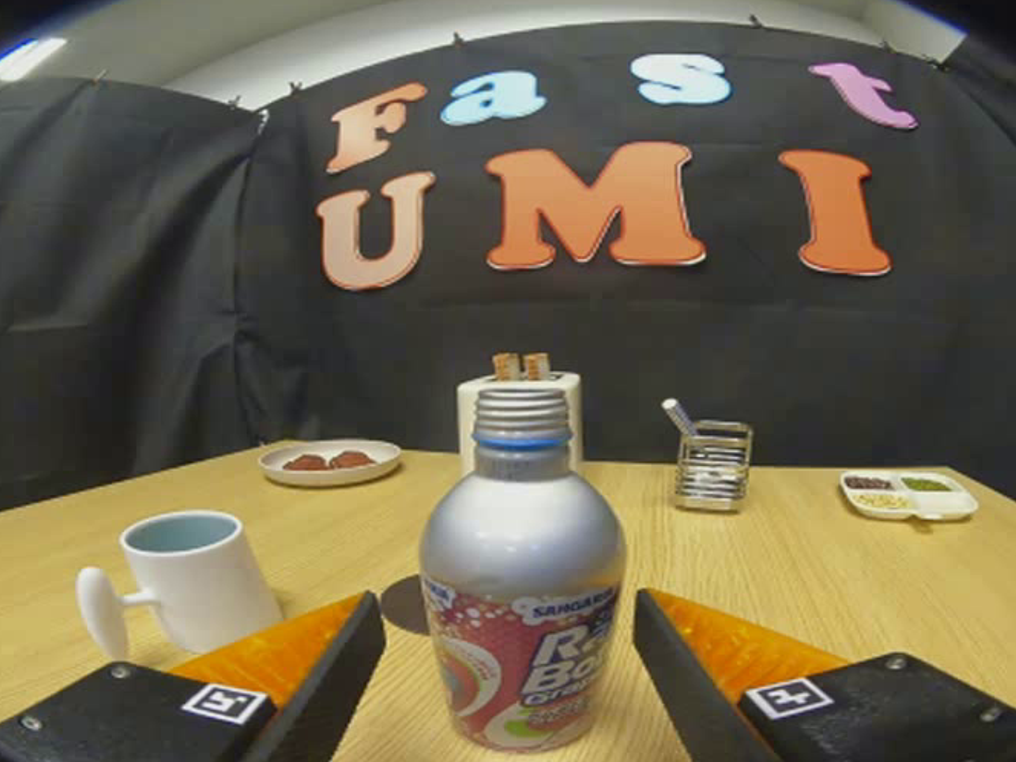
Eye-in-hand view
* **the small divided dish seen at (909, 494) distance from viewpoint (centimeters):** 44
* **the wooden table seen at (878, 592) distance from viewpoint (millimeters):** 277
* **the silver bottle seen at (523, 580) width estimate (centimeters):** 6
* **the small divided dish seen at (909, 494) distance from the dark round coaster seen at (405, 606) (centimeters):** 57
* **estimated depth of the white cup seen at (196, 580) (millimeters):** 215
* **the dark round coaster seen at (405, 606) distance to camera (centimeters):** 33
